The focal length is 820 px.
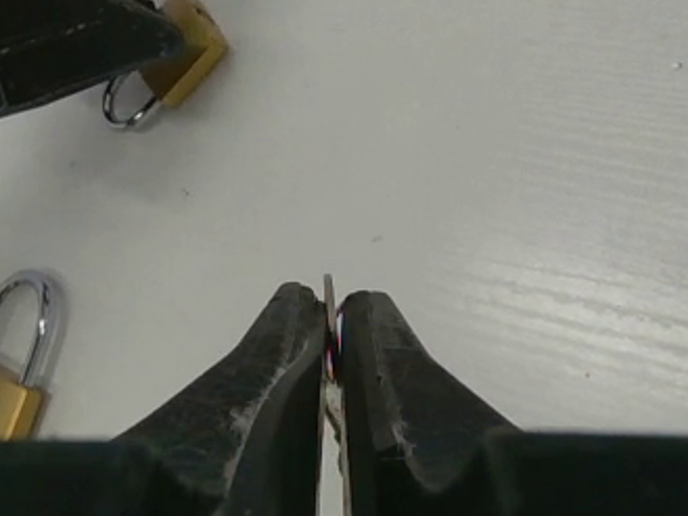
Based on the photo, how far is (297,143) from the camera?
332mm

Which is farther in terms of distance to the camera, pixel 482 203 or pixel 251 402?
pixel 482 203

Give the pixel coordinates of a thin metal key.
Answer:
[329,295]

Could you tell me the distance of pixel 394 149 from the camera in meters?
0.304

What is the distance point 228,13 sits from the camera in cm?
37.7

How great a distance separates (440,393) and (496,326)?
0.172 meters

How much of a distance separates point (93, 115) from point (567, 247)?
266 millimetres

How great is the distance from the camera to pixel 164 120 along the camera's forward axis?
38.5 centimetres

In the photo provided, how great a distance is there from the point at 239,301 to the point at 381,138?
86mm

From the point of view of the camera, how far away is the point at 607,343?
0.242m

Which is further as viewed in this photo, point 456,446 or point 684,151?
point 684,151

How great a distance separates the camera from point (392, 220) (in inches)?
11.65

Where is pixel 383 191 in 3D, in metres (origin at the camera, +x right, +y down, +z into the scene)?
(0.015, -0.025, 0.302)

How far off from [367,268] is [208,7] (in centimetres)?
17.0

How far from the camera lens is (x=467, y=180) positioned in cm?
28.2

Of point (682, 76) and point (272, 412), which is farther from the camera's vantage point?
point (682, 76)

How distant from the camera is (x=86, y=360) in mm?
372

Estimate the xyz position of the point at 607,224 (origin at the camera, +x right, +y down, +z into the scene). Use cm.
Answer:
(8.1, -1.0, 25.0)
